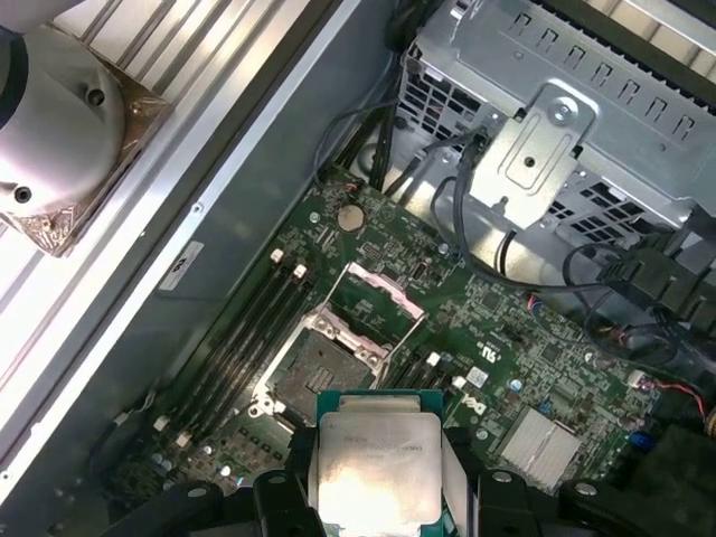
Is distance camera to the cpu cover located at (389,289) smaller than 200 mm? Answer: no
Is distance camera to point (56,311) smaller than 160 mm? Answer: no
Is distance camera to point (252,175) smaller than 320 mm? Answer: yes
